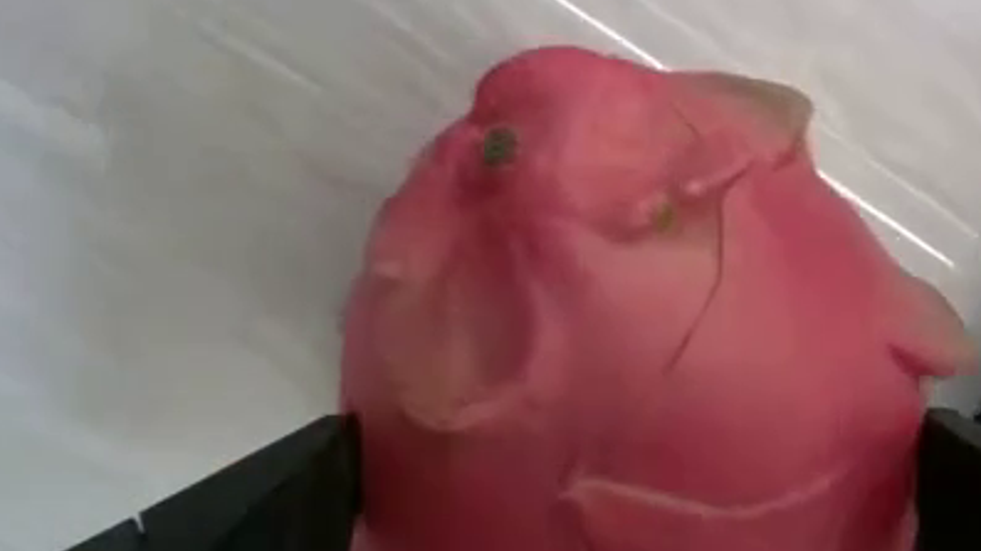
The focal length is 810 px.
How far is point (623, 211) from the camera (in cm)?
8.5
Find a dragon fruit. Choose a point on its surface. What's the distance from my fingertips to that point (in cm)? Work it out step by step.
Where the fingertips would meet: at (654, 457), depth ~ 10.9 cm
Dragon fruit: at (621, 411), depth ~ 8.4 cm
Forward = object depth - fingertip depth = 8.4 - 10.9 = -2.5 cm
Right of the fingertips ~ -0.6 cm
Down from the fingertips ~ -0.9 cm
Distance = sqrt(forward**2 + right**2 + down**2) = sqrt((-2.5)**2 + (-0.6)**2 + (-0.9)**2) = 2.7 cm
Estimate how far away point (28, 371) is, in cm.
14.6
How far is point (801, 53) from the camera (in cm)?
15.7
